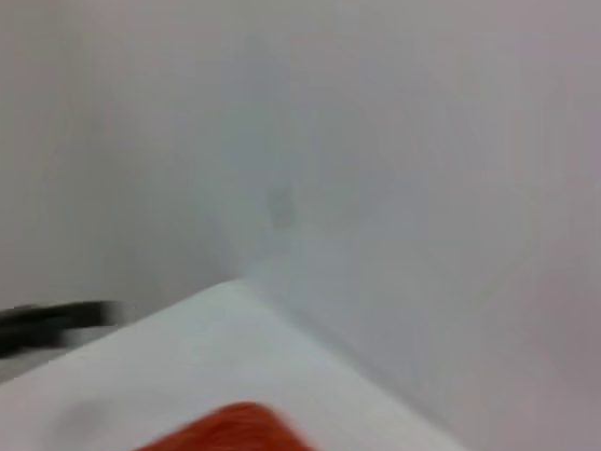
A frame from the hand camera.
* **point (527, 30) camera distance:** 13.6 inches
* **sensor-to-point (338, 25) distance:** 18.7 inches
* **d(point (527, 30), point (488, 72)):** 1.4 inches
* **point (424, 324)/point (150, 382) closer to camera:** Point (424, 324)
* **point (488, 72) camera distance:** 14.8 inches
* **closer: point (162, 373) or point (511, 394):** Point (511, 394)
